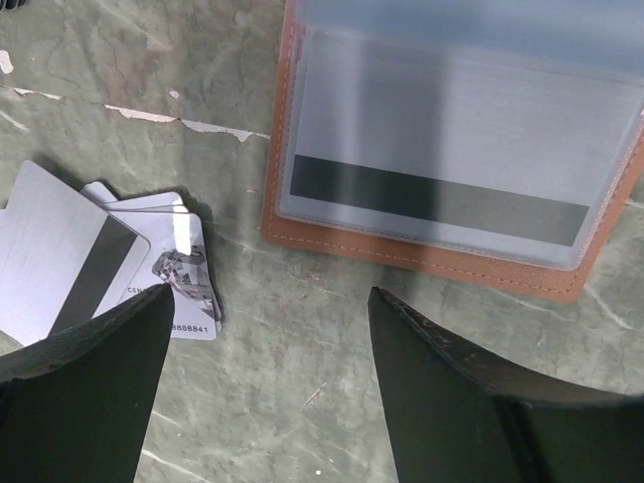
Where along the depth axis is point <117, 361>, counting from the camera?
Around 0.097 metres.
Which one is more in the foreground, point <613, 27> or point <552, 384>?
The closer one is point <552, 384>.
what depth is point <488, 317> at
Depth: 0.158 metres.
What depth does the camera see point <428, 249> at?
0.144 metres, roughly.
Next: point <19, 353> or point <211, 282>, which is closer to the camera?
It's point <19, 353>.
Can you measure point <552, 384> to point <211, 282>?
Straight line: 0.121 metres.
